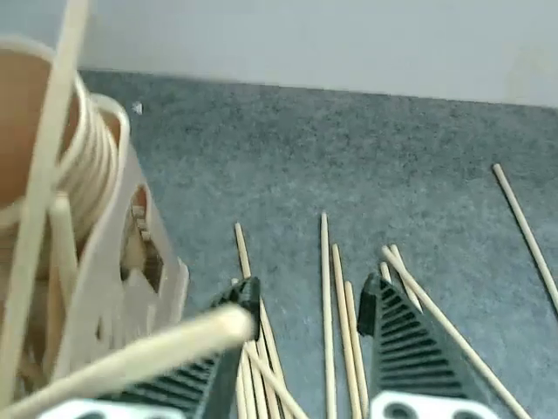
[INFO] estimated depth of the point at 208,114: 381 millimetres
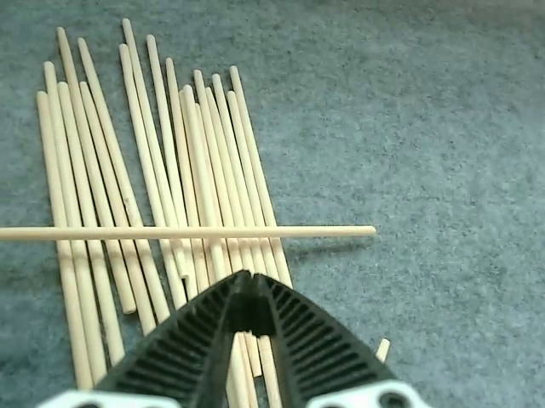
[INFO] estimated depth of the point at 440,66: 320 millimetres
